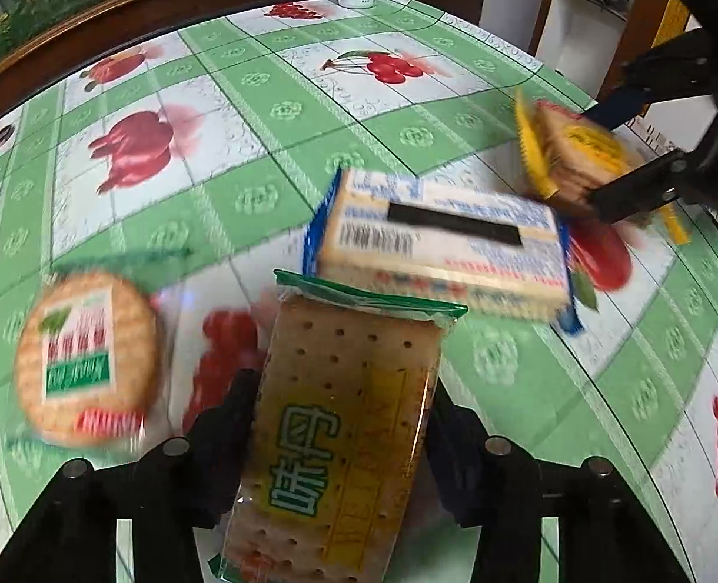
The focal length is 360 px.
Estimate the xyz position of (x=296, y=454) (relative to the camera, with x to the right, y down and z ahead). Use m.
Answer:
(-0.016, 0.043, 0.088)

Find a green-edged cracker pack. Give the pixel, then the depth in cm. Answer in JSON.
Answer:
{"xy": [341, 445], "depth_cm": 8.9}

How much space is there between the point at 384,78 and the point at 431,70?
5.2cm

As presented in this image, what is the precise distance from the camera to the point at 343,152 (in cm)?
19.5

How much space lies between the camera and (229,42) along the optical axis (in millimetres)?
279

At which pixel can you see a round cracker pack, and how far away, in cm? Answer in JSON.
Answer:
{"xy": [89, 355], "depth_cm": 10.6}

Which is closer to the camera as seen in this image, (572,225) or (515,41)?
(572,225)

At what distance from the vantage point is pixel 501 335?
144mm

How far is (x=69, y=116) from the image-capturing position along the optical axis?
0.219 meters

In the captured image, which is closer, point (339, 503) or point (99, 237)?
point (339, 503)

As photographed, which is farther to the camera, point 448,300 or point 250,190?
point 250,190

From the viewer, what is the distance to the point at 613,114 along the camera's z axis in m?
0.159

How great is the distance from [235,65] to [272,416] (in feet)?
0.939

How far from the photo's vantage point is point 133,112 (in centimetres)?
21.4

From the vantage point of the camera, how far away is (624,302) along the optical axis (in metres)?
0.157

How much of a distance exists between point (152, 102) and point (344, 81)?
0.494 ft

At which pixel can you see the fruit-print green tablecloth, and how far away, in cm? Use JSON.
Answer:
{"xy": [248, 90], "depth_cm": 22.8}

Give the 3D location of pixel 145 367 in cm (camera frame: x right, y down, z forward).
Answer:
(-7.4, 2.7, 10.9)

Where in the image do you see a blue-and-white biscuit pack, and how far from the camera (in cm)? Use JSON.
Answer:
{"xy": [441, 250], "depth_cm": 13.8}

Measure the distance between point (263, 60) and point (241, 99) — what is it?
2.70 inches

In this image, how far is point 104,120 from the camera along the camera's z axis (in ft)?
0.687
